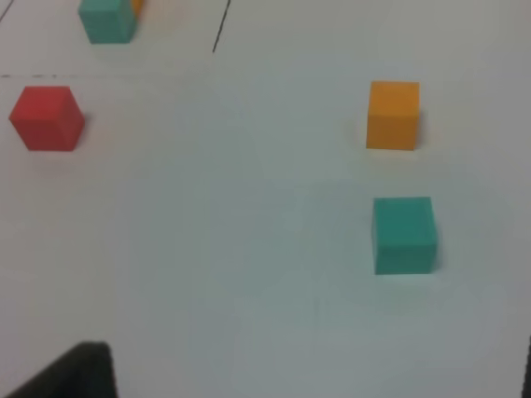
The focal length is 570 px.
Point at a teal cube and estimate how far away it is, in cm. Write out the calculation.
Position in the image: (404, 232)
Edge pixels: (403, 197), (405, 273)
Span in pixels = sqrt((405 - 403)^2 + (273 - 197)^2) = 76 px
Actual span ≈ 5.3 cm
Depth = focal length * actual span / span in pixels = 570 * 5.3 / 76 = 39.8 cm
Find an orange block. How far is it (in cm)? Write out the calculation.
Position in the image: (394, 104)
Edge pixels: (392, 148), (394, 82)
Span in pixels = sqrt((394 - 392)^2 + (148 - 82)^2) = 66 px
Actual span ≈ 5.4 cm
Depth = focal length * actual span / span in pixels = 570 * 5.4 / 66 = 46.6 cm
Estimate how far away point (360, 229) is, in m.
0.428
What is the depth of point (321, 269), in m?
0.406
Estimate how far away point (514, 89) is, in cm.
52.4
